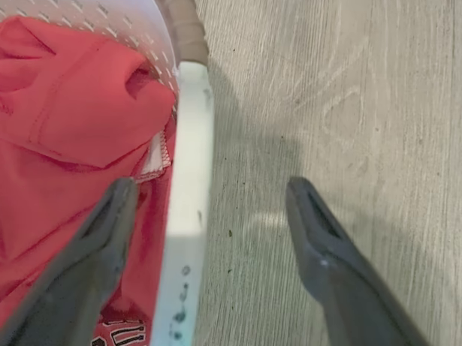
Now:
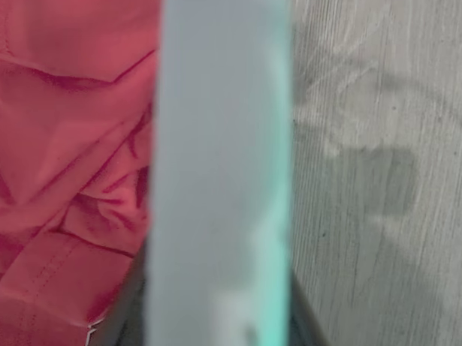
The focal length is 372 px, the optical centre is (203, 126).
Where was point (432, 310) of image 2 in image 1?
[429, 341]
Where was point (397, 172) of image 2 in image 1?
[383, 191]
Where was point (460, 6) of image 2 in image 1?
[431, 42]
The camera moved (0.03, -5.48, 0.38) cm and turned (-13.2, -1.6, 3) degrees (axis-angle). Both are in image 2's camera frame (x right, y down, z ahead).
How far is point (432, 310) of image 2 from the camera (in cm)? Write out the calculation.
Match in image 1: (429, 341)
Lens distortion: too large to triangulate
Estimated depth ≈ 26.1 cm
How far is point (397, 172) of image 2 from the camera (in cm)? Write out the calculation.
Match in image 1: (383, 191)
Lens distortion: small
Without the rotation = (383, 191) rotated by (13.2, 1.6, -3) degrees = (395, 95)
Parallax in y = 95 − 172 = -77 px
Pixels from centre = 95 − 126 = -31 px
Depth = (focal length × move down − pixels from centre × move ahead) / parallax = (372 × (-5.48) − (-31) × 0.38) / (-77) = (-2038.56 − (-11.78)) / (-77) = -2026.78 / (-77) = 26.3 cm
